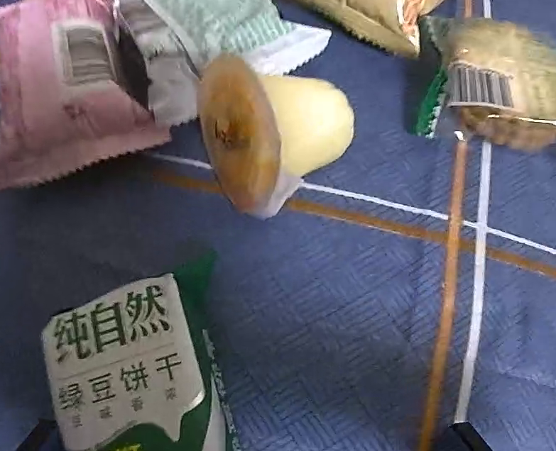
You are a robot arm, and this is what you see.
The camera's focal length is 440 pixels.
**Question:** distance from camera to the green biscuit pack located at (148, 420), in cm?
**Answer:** 8.9 centimeters

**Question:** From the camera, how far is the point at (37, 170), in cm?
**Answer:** 12.5 centimeters

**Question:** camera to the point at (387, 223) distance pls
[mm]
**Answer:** 133 millimeters

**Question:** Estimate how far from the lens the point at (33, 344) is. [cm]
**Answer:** 12.1 centimeters

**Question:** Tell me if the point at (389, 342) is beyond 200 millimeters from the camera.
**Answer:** no

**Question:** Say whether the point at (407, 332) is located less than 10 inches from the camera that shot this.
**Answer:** yes

